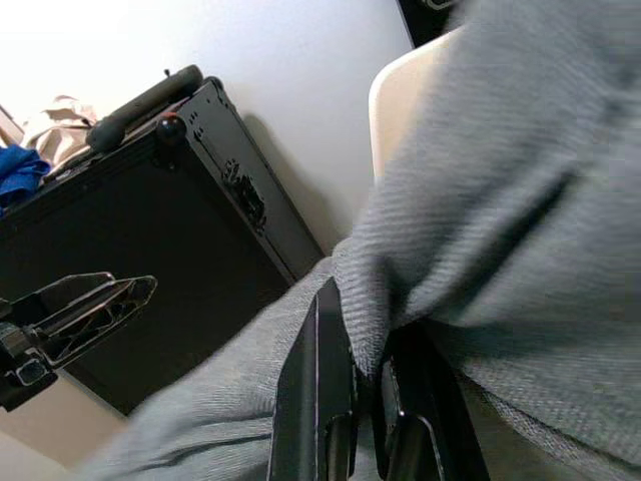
Operator: Could you estimate how far the fabric seen at x=500, y=201 is from the camera? Report lengths in centimeters. Format: JSON
Robot: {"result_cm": 6.3}
Operator: Estimate depth: the spot at pixel x=473, y=238. Report lengths in centimeters. Format: JSON
Robot: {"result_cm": 6.5}
Operator: What's the 3D distance the spot at pixel x=211, y=40 to the spot at pixel x=369, y=290? Report lengths in centimeters. Format: JSON
Robot: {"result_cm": 83.4}
Operator: How much distance separates the camera from the spot at pixel x=25, y=148? Report lengths in centimeters. Format: JSON
Robot: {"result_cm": 74.2}
Operator: Which is farther away in this picture, the spot at pixel x=211, y=40 or the spot at pixel x=485, y=340? Format: JSON
Robot: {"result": "spot at pixel x=211, y=40"}
Operator: Depth reading at the spot at pixel x=180, y=417? Report lengths in centimeters. Format: JSON
Robot: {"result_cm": 11.5}
